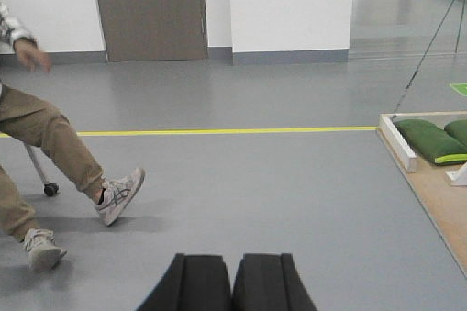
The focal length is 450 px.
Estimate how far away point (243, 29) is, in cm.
371.9
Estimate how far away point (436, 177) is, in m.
1.960
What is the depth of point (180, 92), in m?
3.279
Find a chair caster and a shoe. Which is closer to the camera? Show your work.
Chair caster: at (50, 189), depth ≈ 201.3 cm
Shoe: at (120, 192), depth ≈ 173.7 cm
Comparison: 173.7 < 201.3
Closer: shoe
